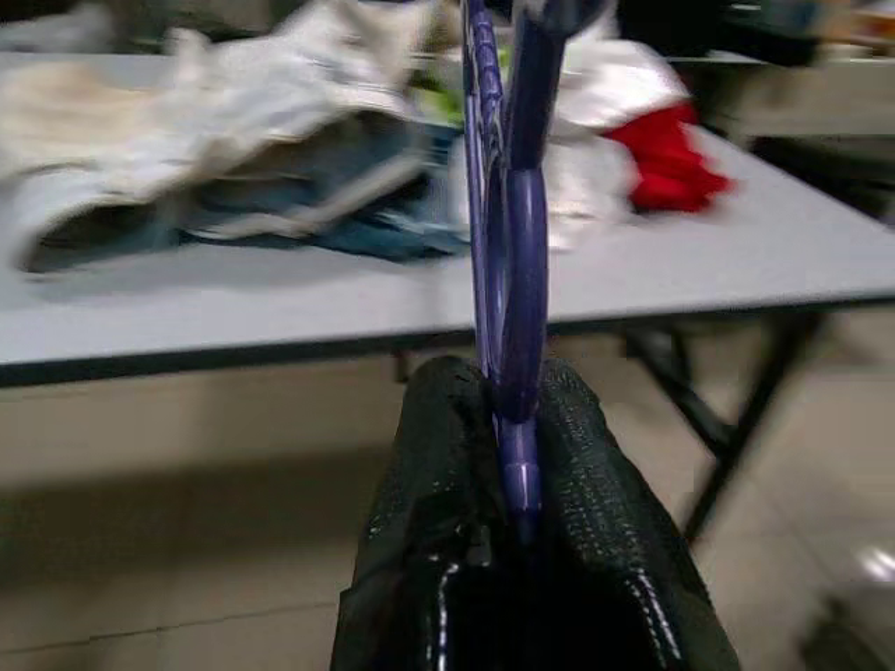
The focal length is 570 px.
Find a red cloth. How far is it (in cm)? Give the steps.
Position in the image: (676, 178)
Edges: (643, 116), (691, 211)
Span in the image = √((691 − 643)² + (211 − 116)²) = 106 px
Real span ≈ 8.6 cm
Distance from the camera = focal length × real span / span in the image = 570 × 8.6 / 106 = 46.2 cm
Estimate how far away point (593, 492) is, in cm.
6.2
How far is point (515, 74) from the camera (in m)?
0.06
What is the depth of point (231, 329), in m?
0.31
